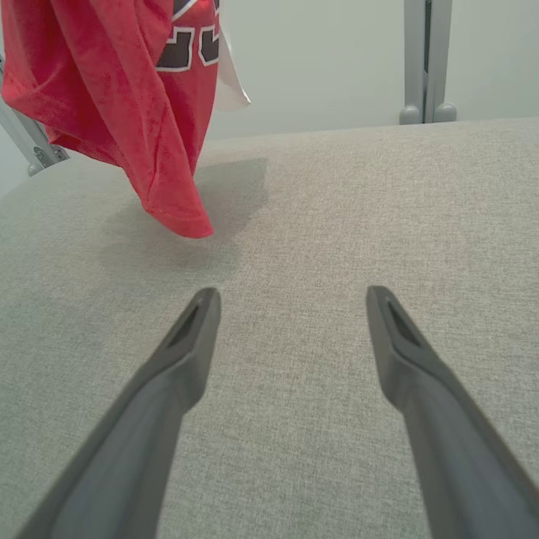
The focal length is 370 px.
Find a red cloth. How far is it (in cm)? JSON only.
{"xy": [124, 109], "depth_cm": 21.2}
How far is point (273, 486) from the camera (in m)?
0.19
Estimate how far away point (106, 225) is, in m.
0.39
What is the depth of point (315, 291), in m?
0.26
